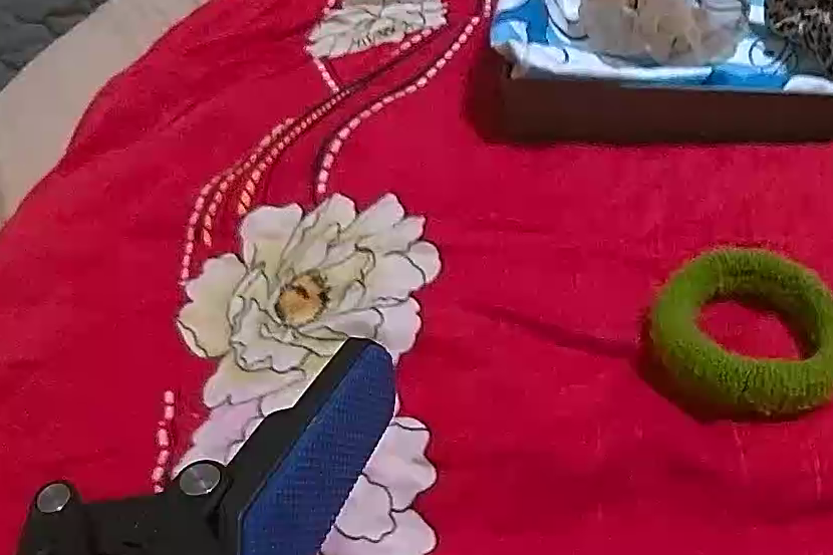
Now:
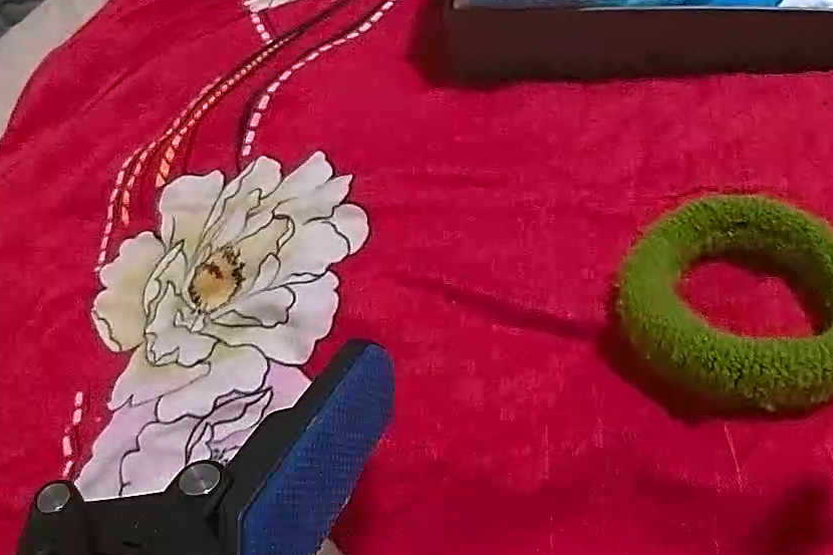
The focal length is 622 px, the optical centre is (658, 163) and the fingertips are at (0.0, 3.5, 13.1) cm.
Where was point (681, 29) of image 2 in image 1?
[702, 106]
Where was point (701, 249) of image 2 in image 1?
[715, 291]
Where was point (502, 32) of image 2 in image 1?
[550, 101]
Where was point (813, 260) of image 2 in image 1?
[803, 302]
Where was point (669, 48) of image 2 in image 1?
[691, 121]
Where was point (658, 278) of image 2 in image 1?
[682, 312]
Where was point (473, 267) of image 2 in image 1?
[530, 298]
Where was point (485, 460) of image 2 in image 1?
[547, 449]
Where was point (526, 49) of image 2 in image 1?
[570, 116]
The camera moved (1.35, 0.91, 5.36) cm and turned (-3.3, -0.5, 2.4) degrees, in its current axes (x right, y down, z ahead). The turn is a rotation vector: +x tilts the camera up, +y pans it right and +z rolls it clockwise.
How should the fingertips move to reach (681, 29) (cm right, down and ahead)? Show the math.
In image 1: (702, 106)
Lens distortion: small
Corrected for the turn = (702, 106) rotated by (3.3, 0.5, -2.4) degrees = (705, 68)
Disparity in y = 68 - 29 = 39 px
Pixels from centre = 68 - 163 = -95 px
Depth = (focal length × move down - pixels from centre × move ahead) / disparity = (622 × 0.91 - (-95) × 5.36) / 39 = (566.02 - (-509.2)) / 39 = 1075.22 / 39 = 27.6 cm
Right of the camera = (x - centre x) × depth / focal length = (681 - 658) × 27.6 / 622 = 1.0 cm
Down from the camera = (y - centre y) × depth / focal length = (29 - 163) × 27.6 / 622 = -5.9 cm
Offset = (right, down, depth) - fingertips = (1.0, -5.9, 27.6) - (0.0, 3.5, 13.1) = (1.0, -9.4, 14.5) cm
Would closing now pinch that exact spot? no
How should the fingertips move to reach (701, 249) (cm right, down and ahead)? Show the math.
In image 1: (715, 291)
Lens distortion: small
Corrected for the turn = (715, 291) rotated by (3.3, 0.5, -2.4) degrees = (724, 252)
Disparity in x = 724 - 701 = 23 px
Pixels from centre = 724 - 658 = 66 px
Depth = (focal length × move right - pixels from centre × move ahead) / disparity = (622 × 1.35 - 66 × 5.36) / 23 = (839.7 - 353.76) / 23 = 485.94 / 23 = 21.1 cm
Right of the camera = (x - centre x) × depth / focal length = (701 - 658) × 21.1 / 622 = 1.5 cm
Down from the camera = (y - centre y) × depth / focal length = (249 - 163) × 21.1 / 622 = 2.9 cm
Offset = (right, down, depth) - fingertips = (1.5, 2.9, 21.1) - (0.0, 3.5, 13.1) = (1.5, -0.6, 8.0) cm
Would closing now pinch that exact spot? no
